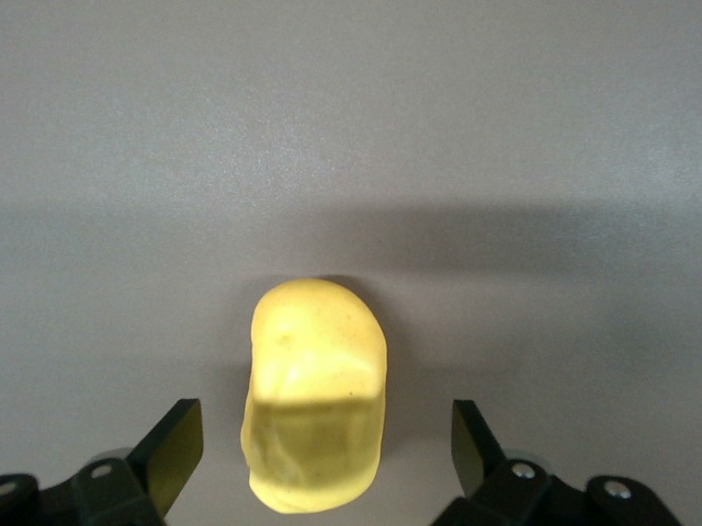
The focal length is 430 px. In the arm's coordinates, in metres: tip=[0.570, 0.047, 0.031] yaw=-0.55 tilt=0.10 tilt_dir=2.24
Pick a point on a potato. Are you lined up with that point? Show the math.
Potato: at (316, 407)
Going straight down, the gripper lands at: (327, 428)
Gap right in the image ≈ 0.000 m
Gap up in the image ≈ 0.015 m
Image right, in the arm's axes = (cos(yaw), sin(yaw)) = (cos(-0.55), sin(-0.55)) = (0.853, -0.523)
Image up, in the arm's axes = (-sin(yaw), cos(yaw)) = (0.523, 0.853)
Move = gap right × image right + gap up × image up = 0.000 × (0.853, -0.523) + 0.015 × (0.523, 0.853) = (0.008, 0.013) m
Target = tip + move = (0.570, 0.047) + (0.008, 0.013) = (0.578, 0.060) m
Distance to move = √(0.008² + 0.013²) = 0.015 m
Lined up (within 0.02 m)? 0.015 < 0.02, so yes
